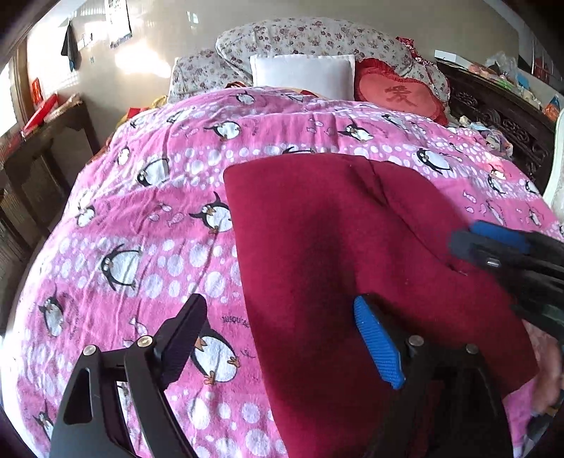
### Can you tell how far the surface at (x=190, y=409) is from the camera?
About 0.106m.

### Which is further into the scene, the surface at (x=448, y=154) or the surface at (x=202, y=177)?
The surface at (x=448, y=154), it's more distant.

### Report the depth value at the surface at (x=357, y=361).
0.087m or so.

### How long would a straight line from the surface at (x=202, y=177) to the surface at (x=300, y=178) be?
I get 0.148m.

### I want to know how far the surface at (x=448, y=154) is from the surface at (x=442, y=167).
Close to 0.135m.

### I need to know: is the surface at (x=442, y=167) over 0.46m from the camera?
No

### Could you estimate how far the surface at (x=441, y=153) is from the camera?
Looks like 0.291m.

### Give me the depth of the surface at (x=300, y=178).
The surface at (x=300, y=178) sits about 0.153m away.

